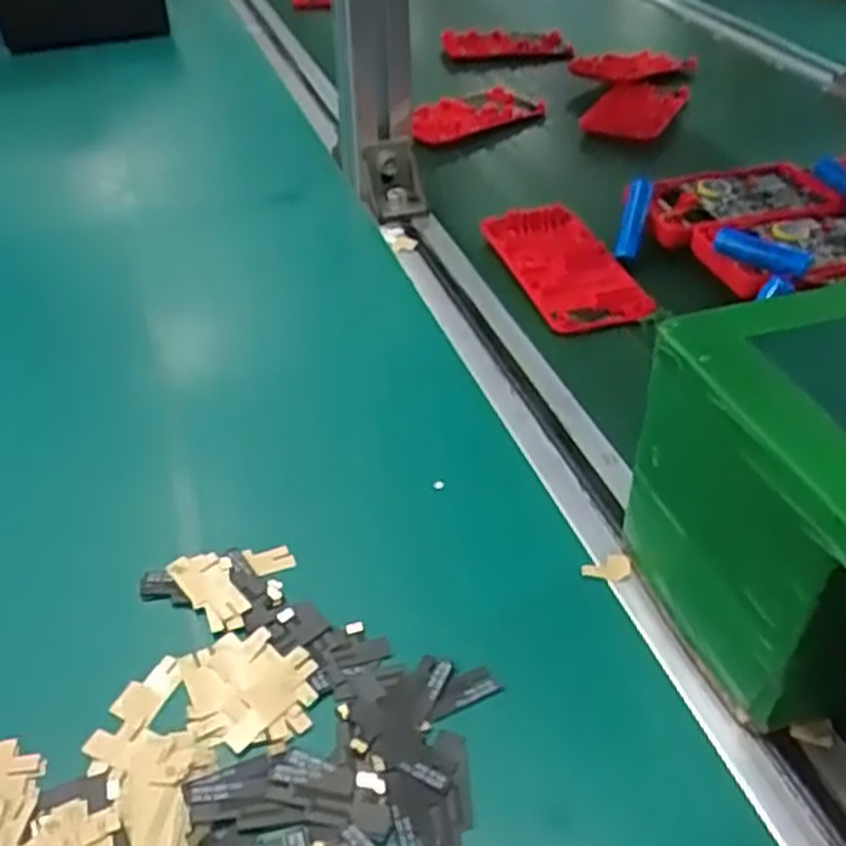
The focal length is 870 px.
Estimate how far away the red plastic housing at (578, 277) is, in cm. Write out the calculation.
Edge pixels: (512, 209), (617, 326)
Real size: about 9.1 cm
Apparent size = sqrt((617 - 512)^2 + (326 - 209)^2) = 157 px
Depth = focal length * real size / apparent size = 870 * 9.1 / 157 = 50.4 cm
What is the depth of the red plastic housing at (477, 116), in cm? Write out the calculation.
Edge pixels: (413, 139), (543, 101)
Real size: about 10.7 cm
Apparent size = sqrt((543 - 413)^2 + (139 - 101)^2) = 135 px
Depth = focal length * real size / apparent size = 870 * 10.7 / 135 = 69.0 cm
